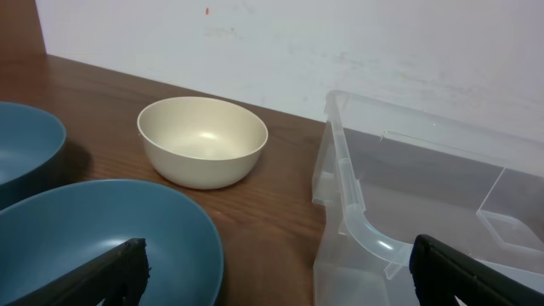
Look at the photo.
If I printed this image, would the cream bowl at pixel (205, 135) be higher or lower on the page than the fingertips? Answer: The cream bowl at pixel (205, 135) is higher in the image.
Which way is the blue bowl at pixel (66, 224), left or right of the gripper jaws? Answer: I'm going with left.
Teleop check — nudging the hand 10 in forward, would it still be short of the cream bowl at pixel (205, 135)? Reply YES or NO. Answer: YES
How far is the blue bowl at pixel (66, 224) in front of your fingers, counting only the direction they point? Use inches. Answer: Still 4.6 in.
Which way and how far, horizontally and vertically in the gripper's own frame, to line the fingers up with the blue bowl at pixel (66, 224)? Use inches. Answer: To center the blue bowl at pixel (66, 224) on the tool axis, the gripper moves 7.2 in left and 3.6 in down.
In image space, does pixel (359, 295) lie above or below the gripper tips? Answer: Pixel (359, 295) appears below the gripper tips in the 2D image.
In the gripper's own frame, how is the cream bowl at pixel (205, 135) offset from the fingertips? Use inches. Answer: Go 4.3 in left, 3.8 in down and 13.2 in forward.
